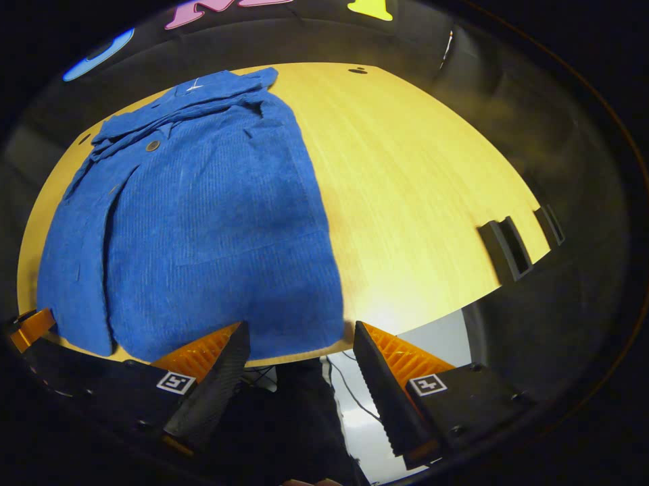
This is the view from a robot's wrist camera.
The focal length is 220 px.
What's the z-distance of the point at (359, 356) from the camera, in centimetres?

From the viewpoint of this photo, the point at (359, 356) is 12.4 cm away.

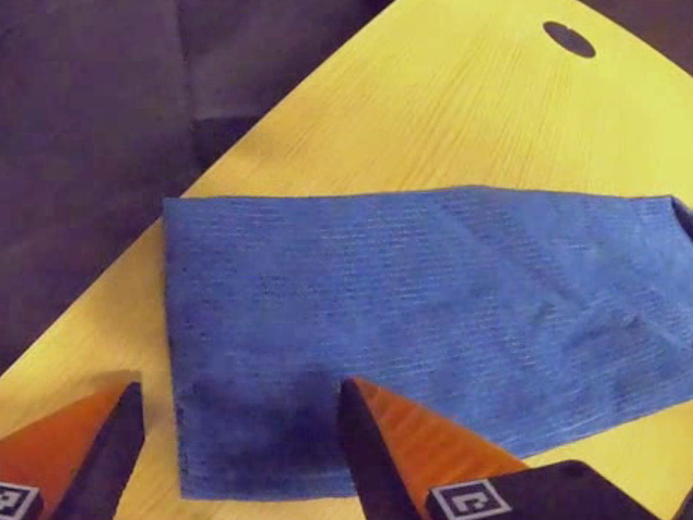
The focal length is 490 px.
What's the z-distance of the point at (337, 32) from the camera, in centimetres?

From the viewpoint of this photo, the point at (337, 32) is 63.7 cm away.

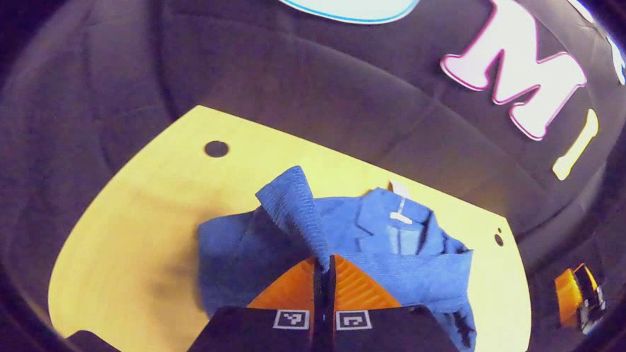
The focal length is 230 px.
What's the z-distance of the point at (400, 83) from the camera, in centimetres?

From the viewpoint of this photo, the point at (400, 83) is 41.7 cm away.

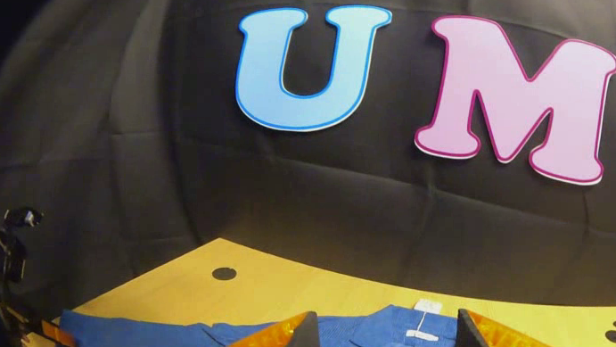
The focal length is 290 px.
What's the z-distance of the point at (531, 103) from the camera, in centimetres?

From the viewpoint of this photo, the point at (531, 103) is 37.2 cm away.

